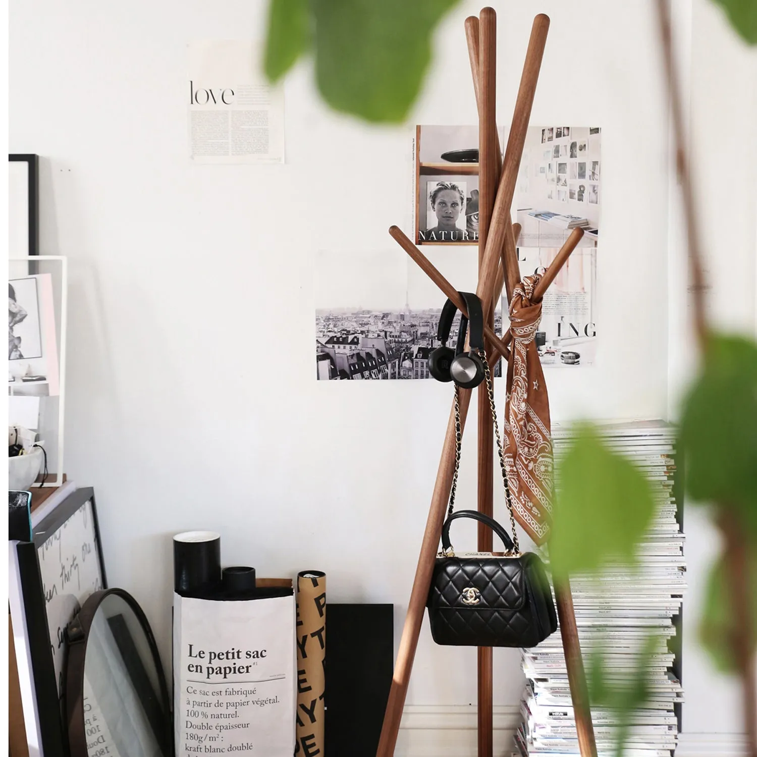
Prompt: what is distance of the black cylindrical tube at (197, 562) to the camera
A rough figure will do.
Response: 9 ft

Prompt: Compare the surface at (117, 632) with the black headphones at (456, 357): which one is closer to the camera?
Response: the black headphones at (456, 357)

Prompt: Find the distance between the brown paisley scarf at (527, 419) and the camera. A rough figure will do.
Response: 7 ft

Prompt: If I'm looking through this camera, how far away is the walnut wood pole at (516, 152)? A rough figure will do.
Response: 7 ft

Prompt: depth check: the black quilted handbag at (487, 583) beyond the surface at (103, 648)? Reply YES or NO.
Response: NO

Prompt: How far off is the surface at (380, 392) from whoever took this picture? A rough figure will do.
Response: 9 ft

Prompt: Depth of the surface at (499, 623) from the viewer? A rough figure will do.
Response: 7 ft

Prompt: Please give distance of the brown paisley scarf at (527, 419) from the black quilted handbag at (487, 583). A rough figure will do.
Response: 1 ft

